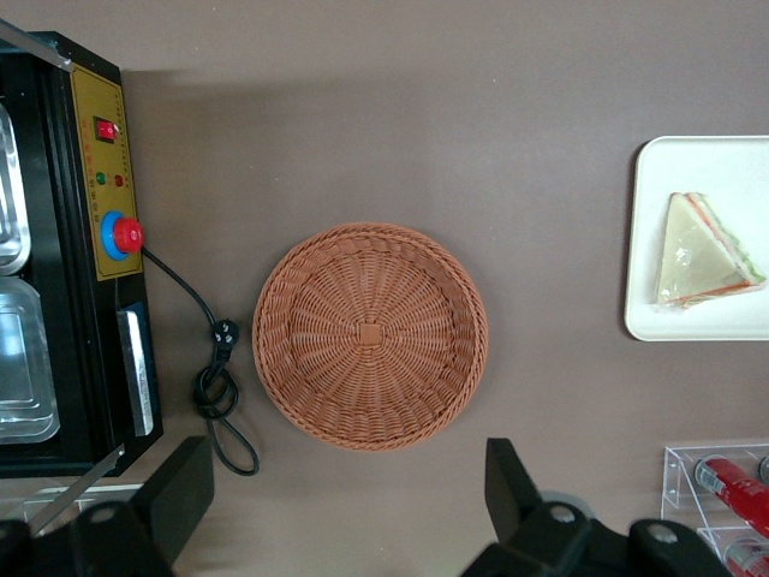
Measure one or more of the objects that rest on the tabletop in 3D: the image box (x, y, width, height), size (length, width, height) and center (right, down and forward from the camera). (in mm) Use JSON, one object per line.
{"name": "round wicker basket", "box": [252, 222, 236, 229], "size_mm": [286, 283, 59], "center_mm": [-17, 62, 604]}

